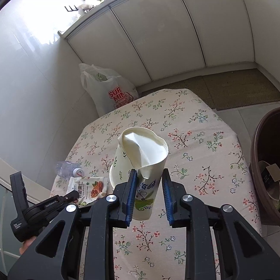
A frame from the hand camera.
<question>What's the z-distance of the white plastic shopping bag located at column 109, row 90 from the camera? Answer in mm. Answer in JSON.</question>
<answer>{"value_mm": 781}</answer>
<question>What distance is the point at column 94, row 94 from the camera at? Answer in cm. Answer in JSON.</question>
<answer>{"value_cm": 79.8}</answer>
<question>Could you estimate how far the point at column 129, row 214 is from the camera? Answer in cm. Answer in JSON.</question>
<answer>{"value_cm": 6.9}</answer>
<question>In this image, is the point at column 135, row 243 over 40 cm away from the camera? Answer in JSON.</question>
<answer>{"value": false}</answer>
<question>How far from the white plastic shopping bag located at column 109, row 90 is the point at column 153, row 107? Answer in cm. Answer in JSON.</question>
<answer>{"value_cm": 49.1}</answer>
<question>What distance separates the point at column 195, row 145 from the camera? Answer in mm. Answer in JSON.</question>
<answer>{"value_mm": 256}</answer>
